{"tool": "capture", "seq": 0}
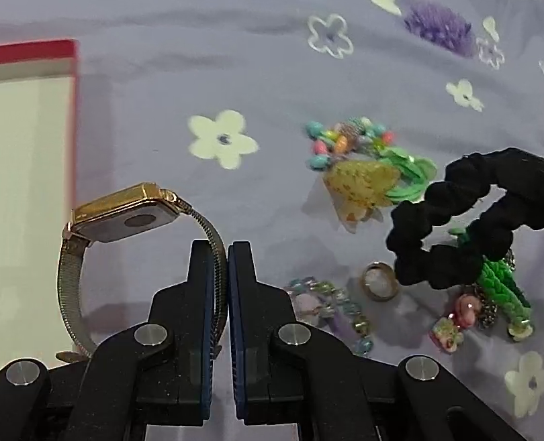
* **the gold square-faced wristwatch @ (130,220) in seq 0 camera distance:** 118 mm
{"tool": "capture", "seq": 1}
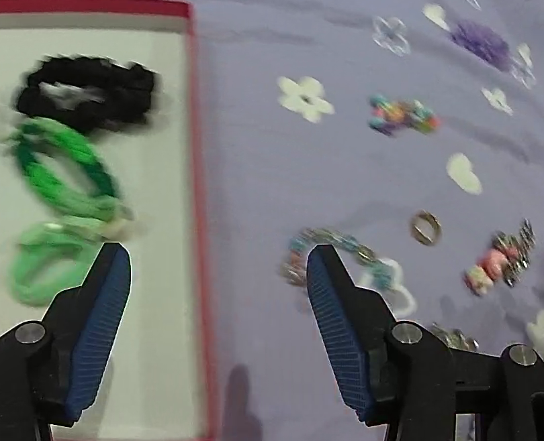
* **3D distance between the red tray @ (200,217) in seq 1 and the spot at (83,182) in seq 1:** 69 mm
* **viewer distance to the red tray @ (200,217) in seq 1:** 198 mm
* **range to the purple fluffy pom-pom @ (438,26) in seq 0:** 358 mm
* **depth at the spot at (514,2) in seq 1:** 530 mm
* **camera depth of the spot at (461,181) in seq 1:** 310 mm
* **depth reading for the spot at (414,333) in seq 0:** 224 mm
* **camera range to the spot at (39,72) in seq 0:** 226 mm
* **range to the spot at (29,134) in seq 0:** 210 mm
